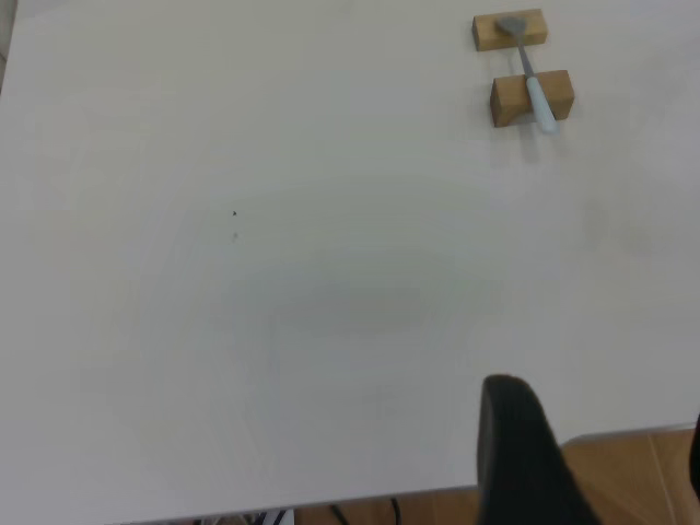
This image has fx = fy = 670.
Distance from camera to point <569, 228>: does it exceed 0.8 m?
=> no
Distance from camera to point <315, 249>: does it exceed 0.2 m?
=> yes
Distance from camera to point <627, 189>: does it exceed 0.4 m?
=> yes
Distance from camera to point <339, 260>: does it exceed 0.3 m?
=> yes
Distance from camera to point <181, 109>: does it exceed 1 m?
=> no
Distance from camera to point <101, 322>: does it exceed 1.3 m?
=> no
